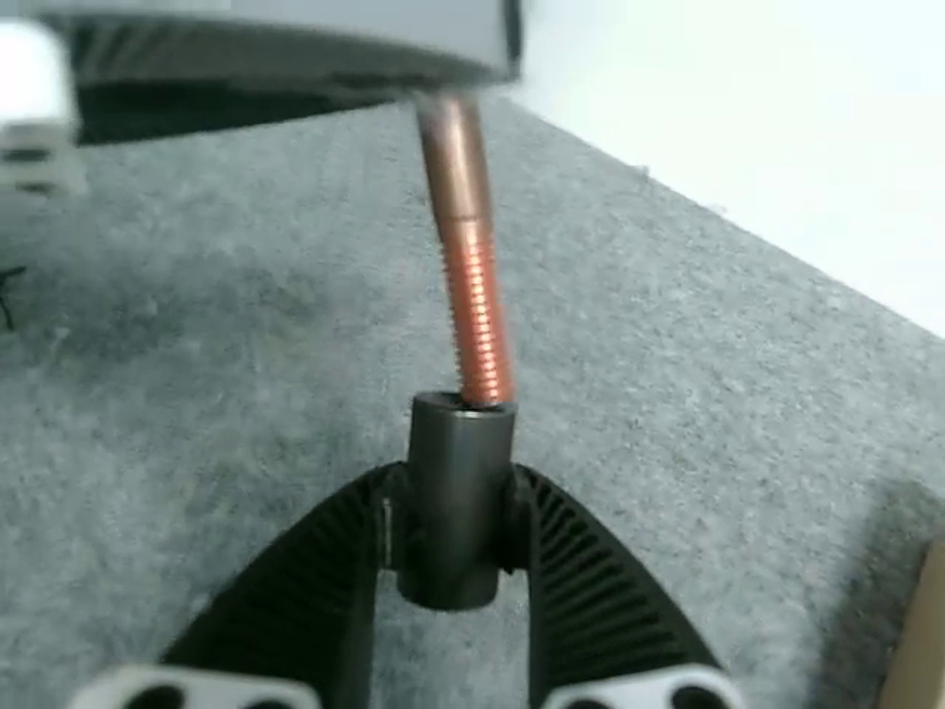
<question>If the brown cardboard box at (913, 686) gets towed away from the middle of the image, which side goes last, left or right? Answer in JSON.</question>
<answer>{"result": "left"}</answer>
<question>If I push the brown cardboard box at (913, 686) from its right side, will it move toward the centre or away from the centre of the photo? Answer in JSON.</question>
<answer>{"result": "toward the centre"}</answer>
